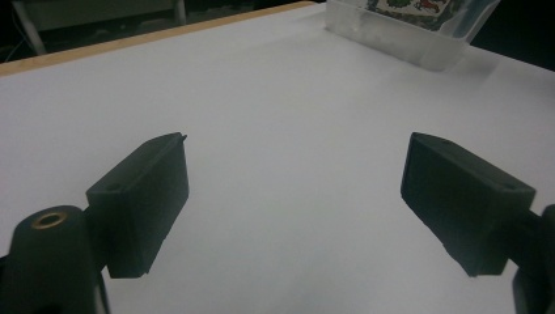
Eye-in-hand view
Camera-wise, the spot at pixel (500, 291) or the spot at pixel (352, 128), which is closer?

the spot at pixel (500, 291)

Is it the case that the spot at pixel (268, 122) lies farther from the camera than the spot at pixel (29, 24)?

no

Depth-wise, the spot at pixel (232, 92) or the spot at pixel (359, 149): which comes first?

the spot at pixel (359, 149)

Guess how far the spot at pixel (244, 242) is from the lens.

around 187mm

